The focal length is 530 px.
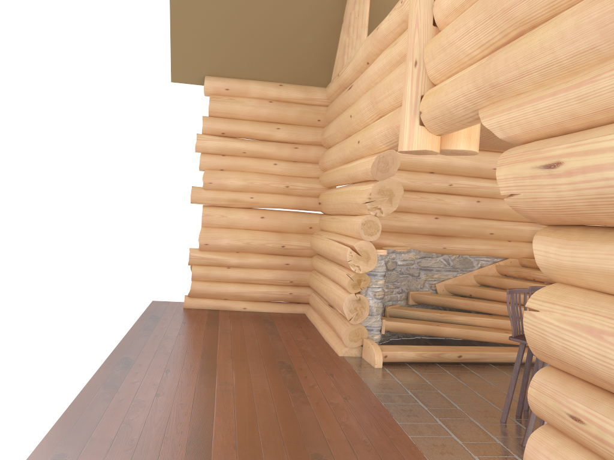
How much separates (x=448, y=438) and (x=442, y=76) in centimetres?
324

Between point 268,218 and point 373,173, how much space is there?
3920 millimetres

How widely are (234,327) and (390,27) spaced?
5126 millimetres

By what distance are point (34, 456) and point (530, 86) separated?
4.28m

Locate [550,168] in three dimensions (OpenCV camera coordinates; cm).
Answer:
(127, -32, 278)

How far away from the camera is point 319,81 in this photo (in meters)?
10.2

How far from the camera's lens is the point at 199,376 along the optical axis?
6.04 meters

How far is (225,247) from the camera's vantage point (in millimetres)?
10048

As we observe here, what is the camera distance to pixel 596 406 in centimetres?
246

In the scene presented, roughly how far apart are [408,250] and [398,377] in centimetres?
267

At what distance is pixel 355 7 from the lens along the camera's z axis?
8867mm

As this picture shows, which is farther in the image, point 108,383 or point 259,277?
point 259,277

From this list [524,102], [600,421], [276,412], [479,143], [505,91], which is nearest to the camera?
[600,421]

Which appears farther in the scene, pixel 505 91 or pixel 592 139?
pixel 505 91

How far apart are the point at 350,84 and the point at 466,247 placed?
3310mm

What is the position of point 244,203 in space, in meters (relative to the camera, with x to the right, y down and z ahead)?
(-1.20, -0.51, 10.15)

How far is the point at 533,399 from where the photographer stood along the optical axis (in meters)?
2.88

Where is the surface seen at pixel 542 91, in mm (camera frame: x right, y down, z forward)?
(1365, -800, 3076)

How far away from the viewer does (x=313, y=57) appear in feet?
32.3

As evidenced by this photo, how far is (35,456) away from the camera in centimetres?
390

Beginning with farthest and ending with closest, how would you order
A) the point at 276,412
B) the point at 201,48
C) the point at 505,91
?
the point at 201,48 → the point at 276,412 → the point at 505,91

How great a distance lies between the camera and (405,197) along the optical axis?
8626 millimetres

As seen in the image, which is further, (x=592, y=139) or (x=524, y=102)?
(x=524, y=102)
